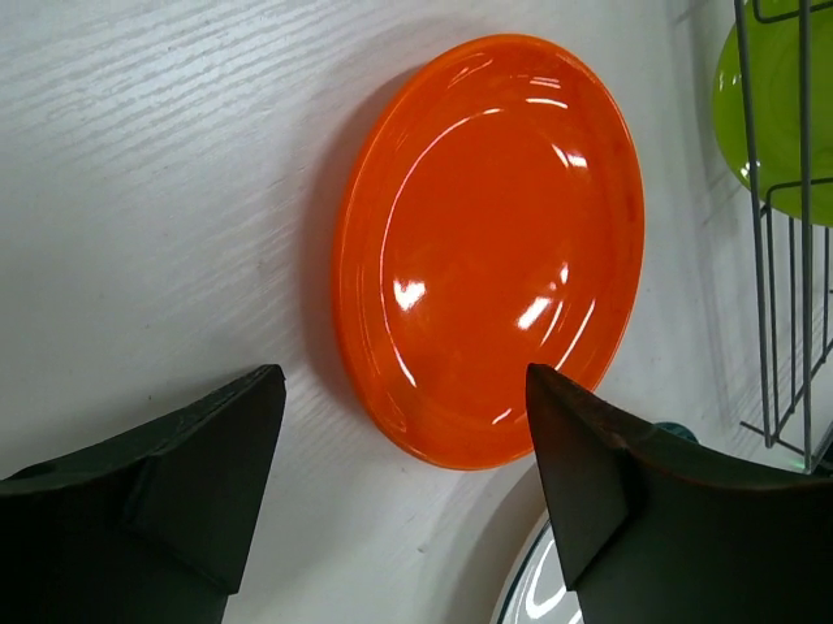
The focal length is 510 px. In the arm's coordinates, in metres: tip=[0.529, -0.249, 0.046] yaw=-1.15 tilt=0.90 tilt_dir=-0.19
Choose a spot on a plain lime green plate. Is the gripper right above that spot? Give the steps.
Plain lime green plate: pixel (773, 42)
Going straight down, the gripper lands at: (378, 365)
Gap right in the picture: about 0.196 m
Gap up in the picture: about 0.123 m
Picture right, in the arm's axes = (cos(yaw), sin(yaw)) = (cos(-1.15), sin(-1.15)) = (0.408, -0.913)
Picture up, in the arm's axes = (-sin(yaw), cos(yaw)) = (0.913, 0.408)
Move = gap right * picture right + gap up * picture up = 0.196 * (0.408, -0.913) + 0.123 * (0.913, 0.408) = (0.192, -0.129) m
Target = tip + move = (0.529, -0.249) + (0.192, -0.129) = (0.721, -0.378) m
Length of the move = sqrt(0.192^2 + (-0.129)^2) = 0.231 m
Lined up (within 0.02 m)? 0.231 >= 0.02, so no
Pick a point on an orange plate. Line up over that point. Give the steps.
Orange plate: pixel (487, 259)
Going straight down, the gripper lands at: (378, 365)
Gap right in the picture: about 0.051 m
Gap up in the picture: about 0.030 m
Picture right, in the arm's axes = (cos(yaw), sin(yaw)) = (cos(-1.15), sin(-1.15)) = (0.408, -0.913)
Picture up, in the arm's axes = (-sin(yaw), cos(yaw)) = (0.913, 0.408)
Move = gap right * picture right + gap up * picture up = 0.051 * (0.408, -0.913) + 0.030 * (0.913, 0.408) = (0.048, -0.034) m
Target = tip + move = (0.529, -0.249) + (0.048, -0.034) = (0.577, -0.283) m
Length of the move = sqrt(0.048^2 + (-0.034)^2) = 0.059 m
Lined up before the move (within 0.02 m)? 0.059 >= 0.02, so no
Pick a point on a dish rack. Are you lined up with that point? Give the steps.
Dish rack: pixel (788, 373)
Going straight down, the gripper lands at: (378, 365)
Gap right in the picture: about 0.402 m
Gap up in the picture: about -0.083 m
Picture right, in the arm's axes = (cos(yaw), sin(yaw)) = (cos(-1.15), sin(-1.15)) = (0.408, -0.913)
Picture up, in the arm's axes = (-sin(yaw), cos(yaw)) = (0.913, 0.408)
Move = gap right * picture right + gap up * picture up = 0.402 * (0.408, -0.913) + (-0.083) * (0.913, 0.408) = (0.088, -0.401) m
Target = tip + move = (0.529, -0.249) + (0.088, -0.401) = (0.617, -0.650) m
Length of the move = sqrt(0.088^2 + (-0.401)^2) = 0.411 m
Lined up (within 0.02 m)? 0.411 >= 0.02, so no
